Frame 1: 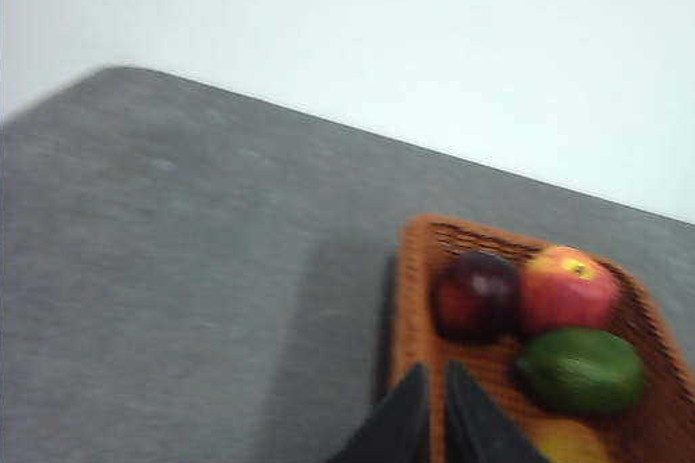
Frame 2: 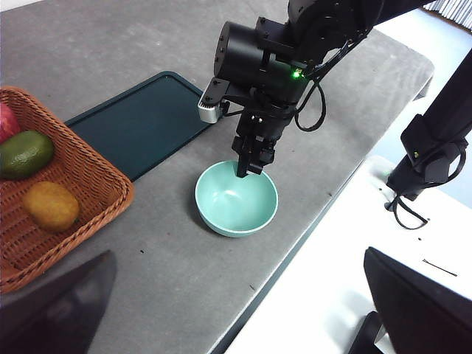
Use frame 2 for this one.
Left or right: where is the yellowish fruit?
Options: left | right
left
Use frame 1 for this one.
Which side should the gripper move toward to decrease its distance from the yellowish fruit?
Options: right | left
right
